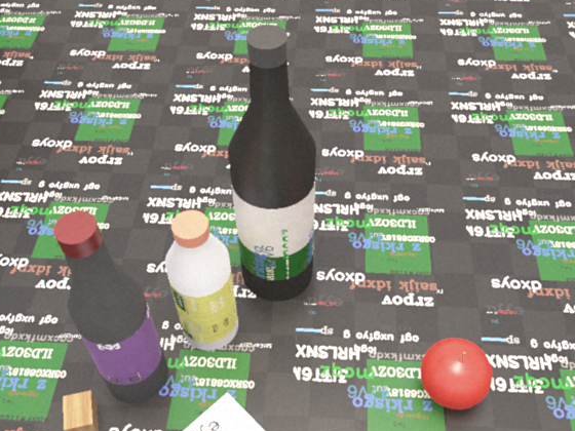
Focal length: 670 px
checking depth order, point column 105, row 78 or the block at column 80, row 415 nearer the camera?
a: point column 105, row 78 b: the block at column 80, row 415
b
Any idea how far point column 265, row 127 is from the block at column 80, row 415?
a: 0.079 m b: 0.156 m c: 0.308 m d: 0.040 m
c
Can you tell me whether point column 179, row 216 or point column 405, row 255 is closer to the camera?
a: point column 179, row 216 b: point column 405, row 255
a
Let me know whether the bottle at column 273, row 177 is farther from the camera than 0.3 m.
a: No b: Yes
b
